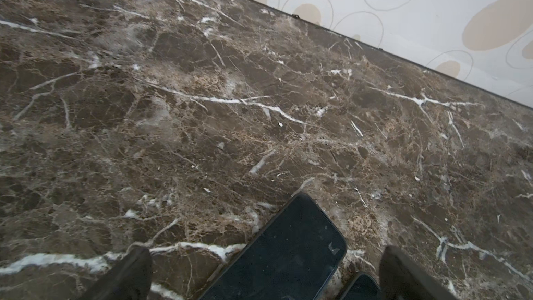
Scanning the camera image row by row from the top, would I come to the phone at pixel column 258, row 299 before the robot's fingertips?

No.

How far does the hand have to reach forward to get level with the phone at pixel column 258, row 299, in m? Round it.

It's 0.05 meters.

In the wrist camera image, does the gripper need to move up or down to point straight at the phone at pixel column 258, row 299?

Direction: down.

